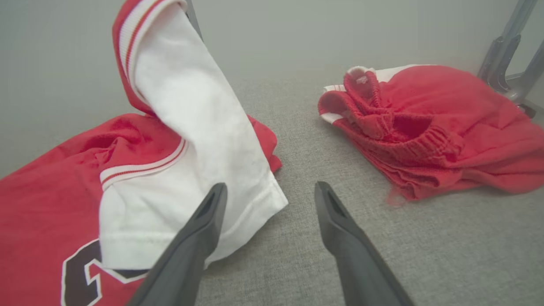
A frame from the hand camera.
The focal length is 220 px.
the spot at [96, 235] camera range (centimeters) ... 13.8
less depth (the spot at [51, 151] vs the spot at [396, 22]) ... spot at [51, 151]
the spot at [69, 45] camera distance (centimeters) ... 53.0
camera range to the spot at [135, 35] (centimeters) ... 10.5
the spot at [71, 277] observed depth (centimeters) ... 11.8
